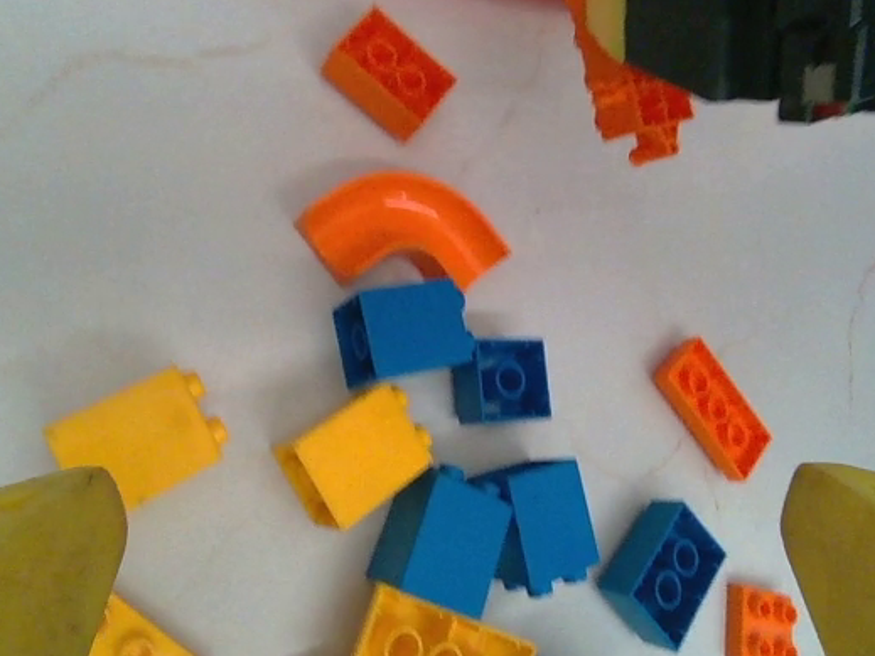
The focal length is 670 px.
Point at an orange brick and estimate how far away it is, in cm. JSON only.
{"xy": [386, 71], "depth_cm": 27.5}
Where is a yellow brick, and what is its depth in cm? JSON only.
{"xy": [358, 454], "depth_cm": 21.3}
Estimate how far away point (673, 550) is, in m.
0.27
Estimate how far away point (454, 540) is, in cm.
22.0
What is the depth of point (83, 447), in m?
0.18
